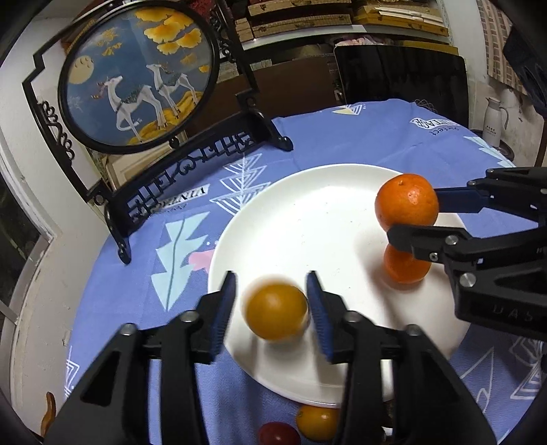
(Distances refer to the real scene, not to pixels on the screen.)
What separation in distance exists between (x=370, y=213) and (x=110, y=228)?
402mm

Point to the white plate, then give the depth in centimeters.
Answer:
(307, 212), 24.7 centimeters

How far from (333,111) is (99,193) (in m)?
0.58

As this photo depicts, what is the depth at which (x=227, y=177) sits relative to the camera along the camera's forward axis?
39.0cm

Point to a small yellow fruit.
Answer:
(316,422)

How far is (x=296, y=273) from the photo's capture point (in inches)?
7.80

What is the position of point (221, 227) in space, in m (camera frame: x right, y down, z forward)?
(-0.069, 0.003, 0.288)

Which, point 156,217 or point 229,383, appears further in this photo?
point 156,217

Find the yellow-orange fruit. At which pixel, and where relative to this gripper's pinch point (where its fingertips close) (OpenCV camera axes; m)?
[276,312], offset (0.003, 0.008, -0.032)

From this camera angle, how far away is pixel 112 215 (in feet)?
0.98

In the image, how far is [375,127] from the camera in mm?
373

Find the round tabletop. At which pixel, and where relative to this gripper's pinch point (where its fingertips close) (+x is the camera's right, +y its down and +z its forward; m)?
(393,137), offset (0.234, -0.202, 0.195)

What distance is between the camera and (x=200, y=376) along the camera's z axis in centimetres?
15.1

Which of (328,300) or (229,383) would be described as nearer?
(328,300)

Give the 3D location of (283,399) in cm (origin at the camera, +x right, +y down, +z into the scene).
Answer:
(1.0, 13.8, 12.3)

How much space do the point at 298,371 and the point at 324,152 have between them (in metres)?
0.34

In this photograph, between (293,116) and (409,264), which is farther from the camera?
(293,116)

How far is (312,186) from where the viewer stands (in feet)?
0.84

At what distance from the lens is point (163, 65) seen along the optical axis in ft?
0.81

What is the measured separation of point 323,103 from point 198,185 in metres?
0.90

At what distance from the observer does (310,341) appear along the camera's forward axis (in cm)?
14.9
